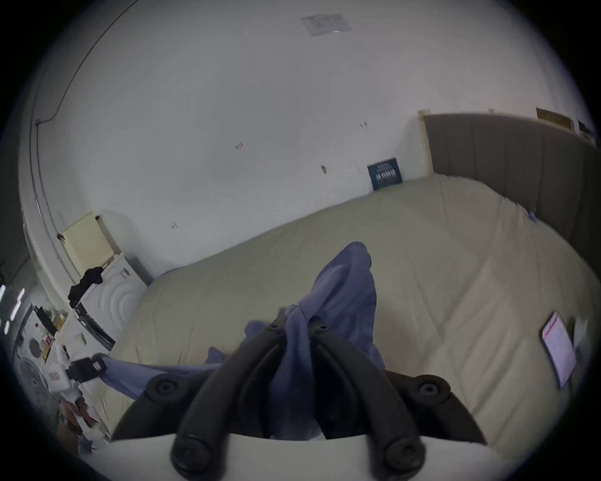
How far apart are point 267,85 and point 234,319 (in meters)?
0.97

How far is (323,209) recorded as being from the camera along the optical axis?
2.885 feet

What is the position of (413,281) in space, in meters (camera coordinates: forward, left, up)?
(0.329, -0.244, -0.089)

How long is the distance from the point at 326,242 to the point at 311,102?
0.67m

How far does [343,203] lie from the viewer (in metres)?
0.83

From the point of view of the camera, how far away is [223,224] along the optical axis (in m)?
0.97

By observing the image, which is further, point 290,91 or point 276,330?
point 290,91

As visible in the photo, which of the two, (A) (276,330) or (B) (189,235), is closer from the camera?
(A) (276,330)

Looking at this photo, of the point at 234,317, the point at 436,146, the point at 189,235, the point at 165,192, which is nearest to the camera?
the point at 234,317

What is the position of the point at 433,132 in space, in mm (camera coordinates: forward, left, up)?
(585, -632, 515)

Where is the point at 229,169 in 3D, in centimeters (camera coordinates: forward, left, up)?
(82.6, 36.7, 36.6)

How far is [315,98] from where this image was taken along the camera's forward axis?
2.182 feet

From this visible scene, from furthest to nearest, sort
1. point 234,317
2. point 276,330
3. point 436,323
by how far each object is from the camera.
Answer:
point 234,317 > point 436,323 > point 276,330

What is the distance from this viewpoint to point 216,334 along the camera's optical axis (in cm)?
42.3

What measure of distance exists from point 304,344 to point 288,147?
865 mm

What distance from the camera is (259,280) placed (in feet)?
1.89

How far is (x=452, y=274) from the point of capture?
28.6 centimetres

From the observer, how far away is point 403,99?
2.065 feet

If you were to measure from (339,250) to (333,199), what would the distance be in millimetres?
458

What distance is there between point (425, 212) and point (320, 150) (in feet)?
1.83

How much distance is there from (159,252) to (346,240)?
1318 mm

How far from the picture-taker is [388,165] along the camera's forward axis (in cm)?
81.7

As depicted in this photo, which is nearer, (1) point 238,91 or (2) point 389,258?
(2) point 389,258
